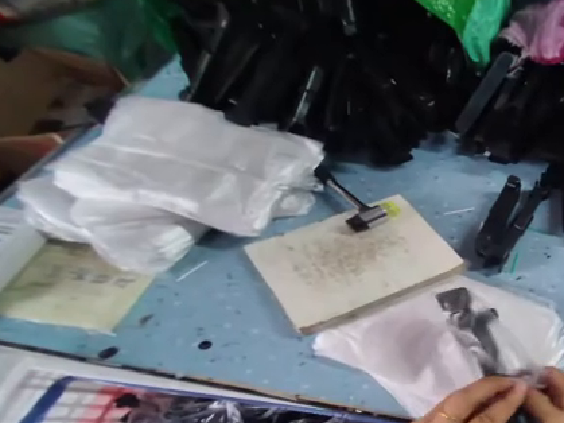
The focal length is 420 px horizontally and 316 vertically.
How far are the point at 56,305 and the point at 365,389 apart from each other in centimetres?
37.4

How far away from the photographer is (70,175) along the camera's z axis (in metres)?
0.632

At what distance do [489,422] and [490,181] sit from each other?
40.5 cm

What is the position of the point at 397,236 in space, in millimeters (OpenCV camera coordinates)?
(110, 27, 505)

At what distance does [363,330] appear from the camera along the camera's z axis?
0.450 metres

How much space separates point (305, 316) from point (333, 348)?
0.054 metres

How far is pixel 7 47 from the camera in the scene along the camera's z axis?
1.581 metres

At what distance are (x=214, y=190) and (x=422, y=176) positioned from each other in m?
0.230

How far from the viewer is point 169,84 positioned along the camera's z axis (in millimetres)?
876

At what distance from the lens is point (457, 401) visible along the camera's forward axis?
26.5 centimetres

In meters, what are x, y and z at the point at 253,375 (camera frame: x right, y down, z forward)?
(-0.041, 0.218, 0.489)

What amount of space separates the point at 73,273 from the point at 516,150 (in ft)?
1.798

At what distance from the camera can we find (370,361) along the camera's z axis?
429mm

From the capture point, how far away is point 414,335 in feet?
1.367

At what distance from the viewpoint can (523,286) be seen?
0.422m

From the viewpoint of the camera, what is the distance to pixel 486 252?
1.465ft

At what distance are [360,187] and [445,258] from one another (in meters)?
0.193

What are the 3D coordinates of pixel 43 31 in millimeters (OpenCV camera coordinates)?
(-467, -517, 1602)
